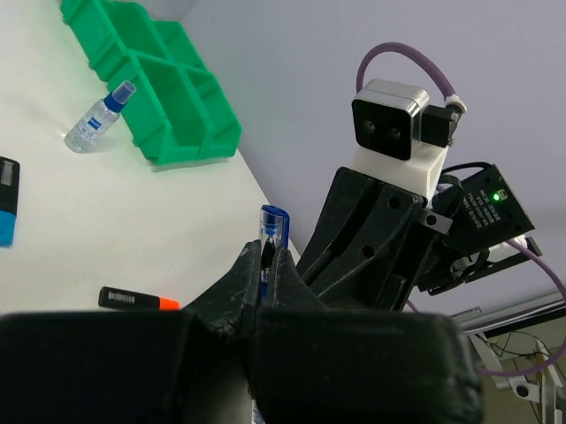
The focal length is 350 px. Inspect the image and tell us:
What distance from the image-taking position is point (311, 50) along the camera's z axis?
79.1 cm

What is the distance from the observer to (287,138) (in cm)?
85.7

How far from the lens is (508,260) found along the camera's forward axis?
47.8cm

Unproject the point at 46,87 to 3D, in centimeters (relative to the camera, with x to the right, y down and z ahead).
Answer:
(-33.2, -17.9, 48.2)

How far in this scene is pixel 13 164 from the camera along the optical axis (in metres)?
0.383

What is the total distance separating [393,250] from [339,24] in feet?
2.323

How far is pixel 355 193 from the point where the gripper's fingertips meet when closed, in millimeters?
85

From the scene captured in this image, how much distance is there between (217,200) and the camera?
2.271 ft

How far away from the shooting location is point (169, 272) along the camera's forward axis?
505 millimetres

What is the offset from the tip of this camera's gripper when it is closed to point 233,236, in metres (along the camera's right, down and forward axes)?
(-0.090, 0.025, 0.530)

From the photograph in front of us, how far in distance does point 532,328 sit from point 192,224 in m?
0.847

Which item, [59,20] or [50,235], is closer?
[50,235]

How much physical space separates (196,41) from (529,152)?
0.812m

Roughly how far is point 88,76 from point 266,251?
579 millimetres

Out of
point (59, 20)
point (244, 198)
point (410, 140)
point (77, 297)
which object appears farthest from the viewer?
point (244, 198)

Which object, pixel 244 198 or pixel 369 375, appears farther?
pixel 244 198

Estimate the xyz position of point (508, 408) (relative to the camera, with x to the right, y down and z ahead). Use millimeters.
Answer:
(675, 578, 1027)

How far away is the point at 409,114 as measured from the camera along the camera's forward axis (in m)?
0.192

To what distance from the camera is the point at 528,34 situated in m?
0.630

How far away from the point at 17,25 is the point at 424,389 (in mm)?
674

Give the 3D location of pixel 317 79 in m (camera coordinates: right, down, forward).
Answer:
(0.079, -0.315, 0.800)

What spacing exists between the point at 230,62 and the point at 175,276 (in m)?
0.600

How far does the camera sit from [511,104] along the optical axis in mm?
662

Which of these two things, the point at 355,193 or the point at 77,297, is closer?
the point at 355,193

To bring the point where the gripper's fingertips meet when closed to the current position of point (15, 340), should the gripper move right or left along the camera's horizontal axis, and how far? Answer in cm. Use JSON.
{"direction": "left", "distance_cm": 1.9}

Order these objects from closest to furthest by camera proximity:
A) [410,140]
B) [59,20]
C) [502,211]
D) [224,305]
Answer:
1. [224,305]
2. [410,140]
3. [502,211]
4. [59,20]

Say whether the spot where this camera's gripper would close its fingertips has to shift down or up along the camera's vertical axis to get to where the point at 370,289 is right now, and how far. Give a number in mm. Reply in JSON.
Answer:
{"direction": "down", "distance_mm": 29}
